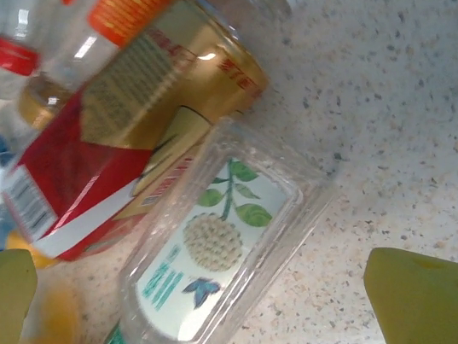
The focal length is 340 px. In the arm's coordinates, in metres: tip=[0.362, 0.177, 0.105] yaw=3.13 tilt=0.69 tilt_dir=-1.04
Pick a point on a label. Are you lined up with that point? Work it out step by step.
Label: pixel (182, 286)
Where the gripper would land if lowered straight down: (236, 244)
Offset right in the image ≈ -0.023 m
Offset up in the image ≈ -0.017 m
Image right, in the arm's axes = (cos(yaw), sin(yaw)) = (cos(3.13), sin(3.13)) = (-1.000, 0.012)
Image up, in the arm's axes = (-sin(yaw), cos(yaw)) = (-0.012, -1.000)
Move = offset right × image right + offset up × image up = -0.023 × (-1.000, 0.012) + (-0.017) × (-0.012, -1.000) = (0.023, 0.017) m
Target = tip + move = (0.362, 0.177) + (0.023, 0.017) = (0.385, 0.194) m
Distance to move = √(0.023² + 0.017²) = 0.029 m
Lined up (within 0.02 m)? 0.029 ≥ 0.02, so no
